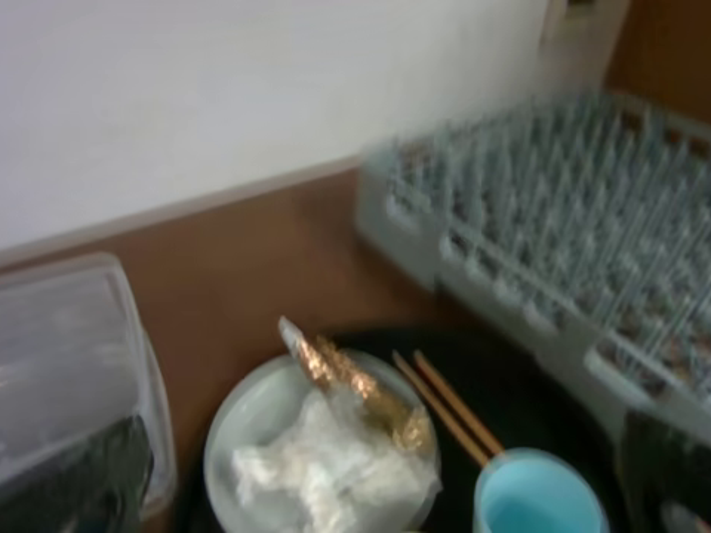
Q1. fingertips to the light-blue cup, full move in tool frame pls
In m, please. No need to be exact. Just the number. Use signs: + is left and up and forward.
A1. -0.10, -0.22, +0.16

